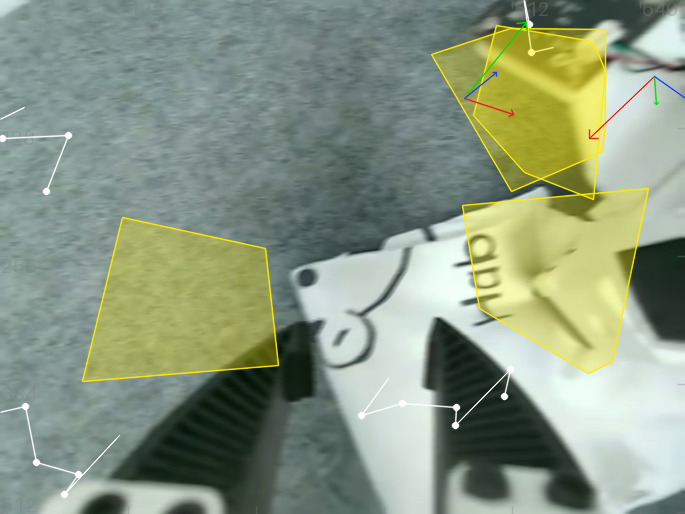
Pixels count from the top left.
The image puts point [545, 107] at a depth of 26 centimeters.
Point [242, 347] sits 24 centimeters from the camera.
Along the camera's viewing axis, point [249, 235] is 25 centimeters out.
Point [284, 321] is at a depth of 24 centimeters.
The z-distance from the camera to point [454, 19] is 27 centimeters.
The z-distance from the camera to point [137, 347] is 24 centimeters.
